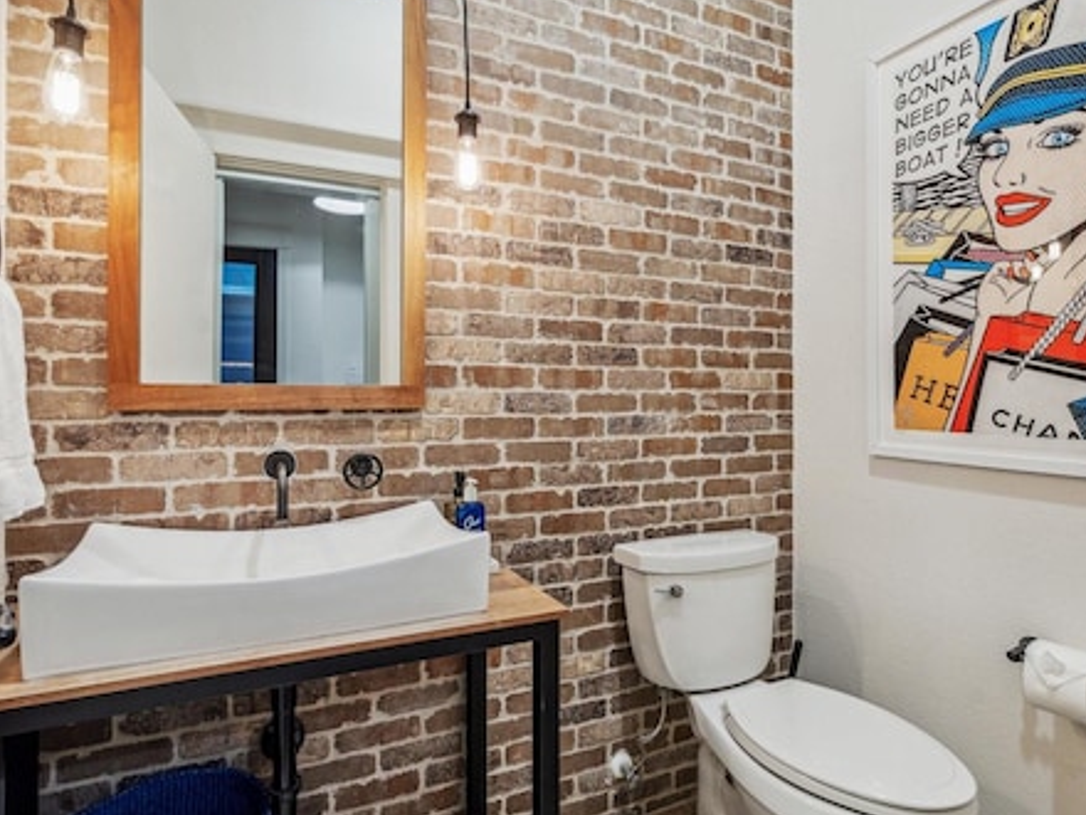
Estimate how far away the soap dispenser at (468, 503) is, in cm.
164.3
